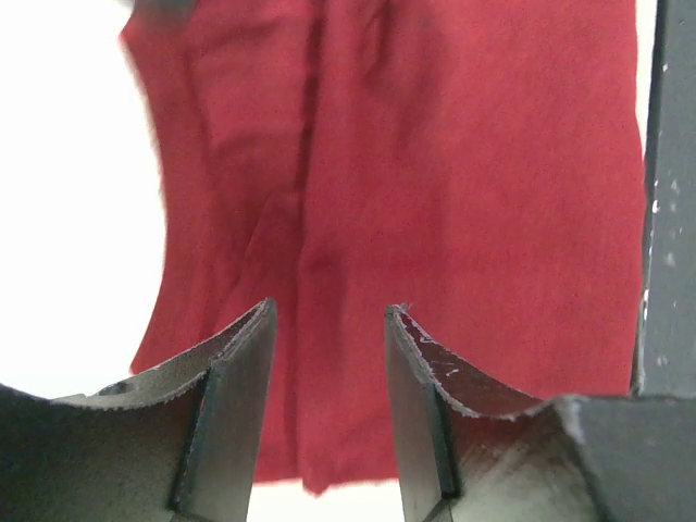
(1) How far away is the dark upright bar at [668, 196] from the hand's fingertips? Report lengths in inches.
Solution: 8.9
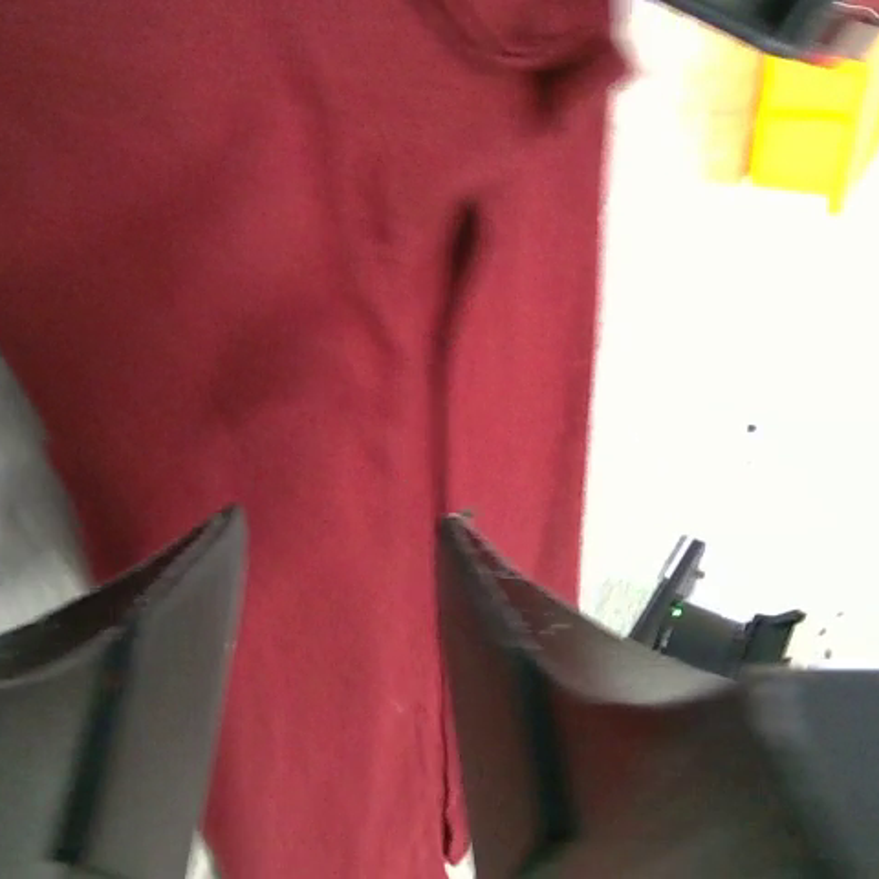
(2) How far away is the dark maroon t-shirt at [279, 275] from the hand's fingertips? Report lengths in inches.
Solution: 2.3
